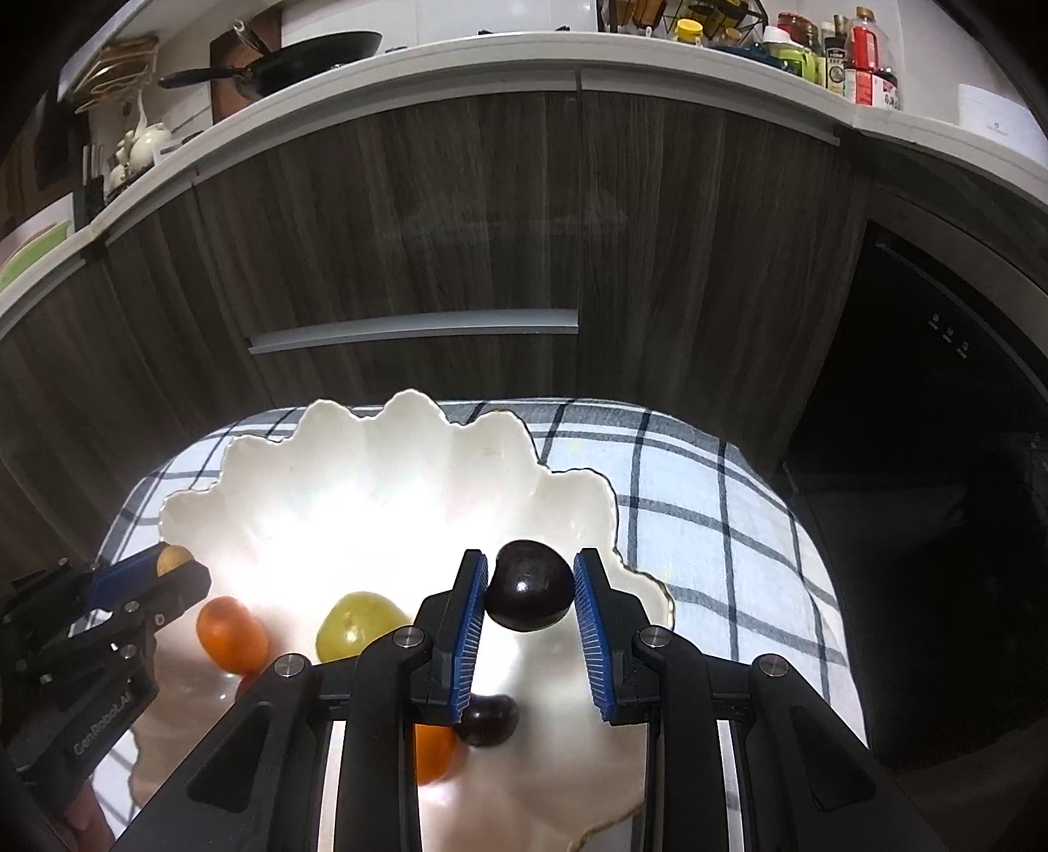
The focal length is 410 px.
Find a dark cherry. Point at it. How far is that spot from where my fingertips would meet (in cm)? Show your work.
Where the fingertips would meet: pixel (532, 564), depth ~ 12.9 cm
Dark cherry: pixel (529, 596), depth ~ 11.1 cm
Forward = object depth - fingertip depth = 11.1 - 12.9 = -1.8 cm
Right of the fingertips ~ -0.1 cm
Down from the fingertips ~ 0.5 cm
Distance = sqrt(forward**2 + right**2 + down**2) = sqrt((-1.8)**2 + (-0.1)**2 + 0.5**2) = 1.9 cm
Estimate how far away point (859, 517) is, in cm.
42.4
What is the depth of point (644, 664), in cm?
6.8
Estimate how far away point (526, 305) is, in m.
0.534
